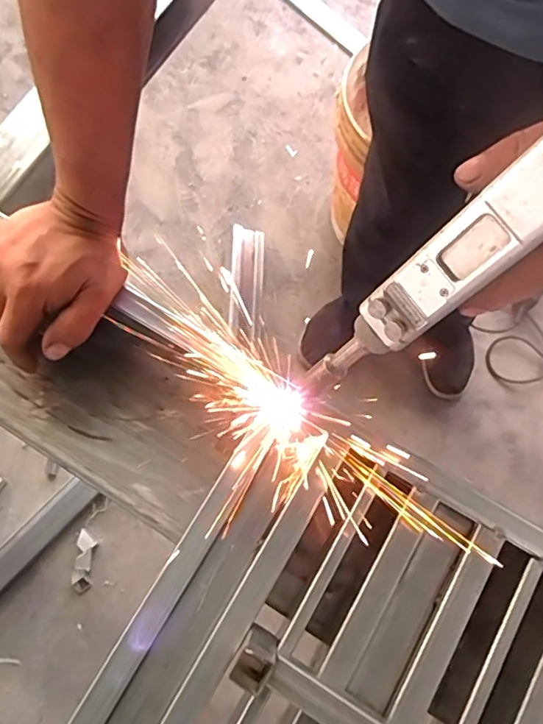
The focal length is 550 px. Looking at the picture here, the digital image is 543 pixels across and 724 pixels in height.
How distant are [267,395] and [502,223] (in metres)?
0.208

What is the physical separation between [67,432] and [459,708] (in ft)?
1.138

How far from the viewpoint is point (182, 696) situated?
35.4 centimetres

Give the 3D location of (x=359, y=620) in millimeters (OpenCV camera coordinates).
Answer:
(57, 169, 362)

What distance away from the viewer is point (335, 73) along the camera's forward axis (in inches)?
56.21

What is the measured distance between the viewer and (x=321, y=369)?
356 mm

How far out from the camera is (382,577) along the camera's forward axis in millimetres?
370

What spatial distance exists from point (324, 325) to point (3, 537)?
76.9cm

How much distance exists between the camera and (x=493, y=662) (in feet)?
1.169

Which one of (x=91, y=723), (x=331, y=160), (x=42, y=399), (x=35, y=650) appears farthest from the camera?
(x=331, y=160)

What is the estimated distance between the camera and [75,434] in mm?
452

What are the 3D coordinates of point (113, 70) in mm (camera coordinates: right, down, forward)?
(-95, -175, 333)

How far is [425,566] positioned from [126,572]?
2.833 ft

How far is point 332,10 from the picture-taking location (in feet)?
4.922

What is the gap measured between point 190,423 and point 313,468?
115mm

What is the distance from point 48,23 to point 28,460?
1.005m

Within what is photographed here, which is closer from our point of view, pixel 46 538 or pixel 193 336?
pixel 193 336

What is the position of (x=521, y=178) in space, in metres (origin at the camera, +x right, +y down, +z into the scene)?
(0.102, -0.075, 0.226)

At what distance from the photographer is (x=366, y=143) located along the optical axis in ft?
2.922

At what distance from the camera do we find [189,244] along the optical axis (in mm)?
1302

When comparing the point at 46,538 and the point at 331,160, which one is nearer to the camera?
the point at 46,538

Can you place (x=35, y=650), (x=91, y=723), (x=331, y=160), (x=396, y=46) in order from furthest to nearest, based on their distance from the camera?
(x=331, y=160) > (x=35, y=650) > (x=396, y=46) > (x=91, y=723)

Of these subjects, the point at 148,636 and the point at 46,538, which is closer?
the point at 148,636
